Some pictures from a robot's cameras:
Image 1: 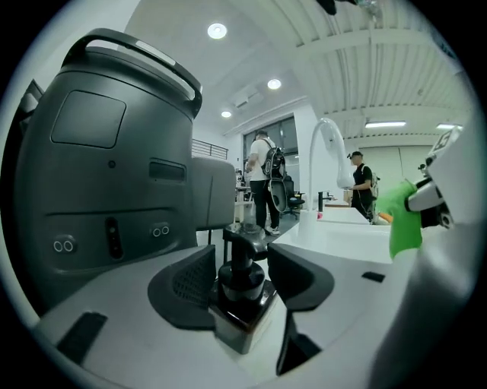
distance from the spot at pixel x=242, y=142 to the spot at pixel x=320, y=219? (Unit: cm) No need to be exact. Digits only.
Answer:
623
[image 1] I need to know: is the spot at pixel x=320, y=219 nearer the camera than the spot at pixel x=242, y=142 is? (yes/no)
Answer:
yes
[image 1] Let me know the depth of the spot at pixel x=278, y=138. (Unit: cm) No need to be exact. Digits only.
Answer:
499
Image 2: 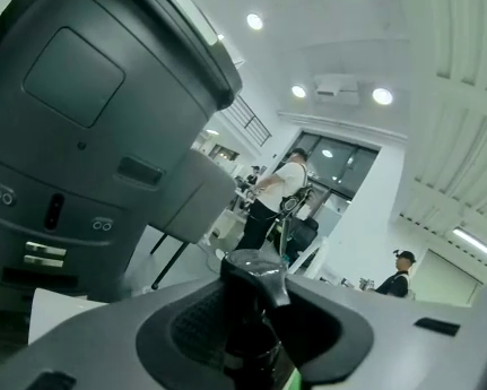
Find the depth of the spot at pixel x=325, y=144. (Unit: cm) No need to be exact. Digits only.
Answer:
538
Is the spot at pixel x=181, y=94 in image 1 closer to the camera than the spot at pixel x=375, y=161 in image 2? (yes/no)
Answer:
yes
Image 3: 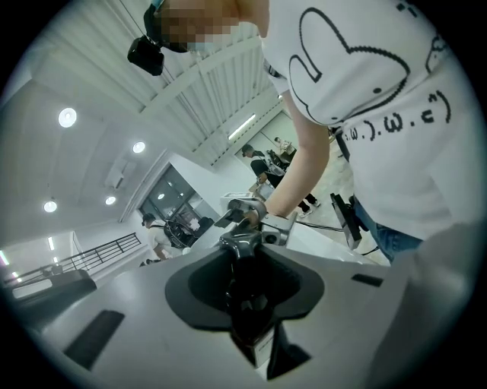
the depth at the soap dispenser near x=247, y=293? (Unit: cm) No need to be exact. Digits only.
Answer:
9
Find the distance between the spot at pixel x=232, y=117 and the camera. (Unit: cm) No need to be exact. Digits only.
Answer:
296
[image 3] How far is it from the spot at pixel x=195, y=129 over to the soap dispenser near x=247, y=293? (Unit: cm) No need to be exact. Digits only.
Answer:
289
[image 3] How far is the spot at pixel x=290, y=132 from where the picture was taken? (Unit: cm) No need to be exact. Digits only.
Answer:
481
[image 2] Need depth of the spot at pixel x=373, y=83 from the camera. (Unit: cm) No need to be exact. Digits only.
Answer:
306
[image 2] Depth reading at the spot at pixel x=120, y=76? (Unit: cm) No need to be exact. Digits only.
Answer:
23
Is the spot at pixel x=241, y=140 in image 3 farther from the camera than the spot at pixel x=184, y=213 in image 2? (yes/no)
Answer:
yes
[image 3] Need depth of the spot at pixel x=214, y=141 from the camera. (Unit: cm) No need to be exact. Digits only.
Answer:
331
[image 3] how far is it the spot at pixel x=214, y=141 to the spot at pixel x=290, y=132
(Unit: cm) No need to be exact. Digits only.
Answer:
369
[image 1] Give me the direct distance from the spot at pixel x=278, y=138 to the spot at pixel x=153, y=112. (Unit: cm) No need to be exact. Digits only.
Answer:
565
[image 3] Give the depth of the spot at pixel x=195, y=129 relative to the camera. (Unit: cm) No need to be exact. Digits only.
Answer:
233
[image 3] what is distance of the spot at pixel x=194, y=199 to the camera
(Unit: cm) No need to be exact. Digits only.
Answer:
496
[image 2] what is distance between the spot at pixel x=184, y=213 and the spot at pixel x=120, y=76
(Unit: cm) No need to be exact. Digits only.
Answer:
59
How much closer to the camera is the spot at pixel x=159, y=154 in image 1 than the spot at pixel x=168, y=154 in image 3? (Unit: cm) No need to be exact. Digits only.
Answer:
433
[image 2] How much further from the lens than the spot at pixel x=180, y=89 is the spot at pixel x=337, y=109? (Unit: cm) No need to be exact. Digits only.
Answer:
427
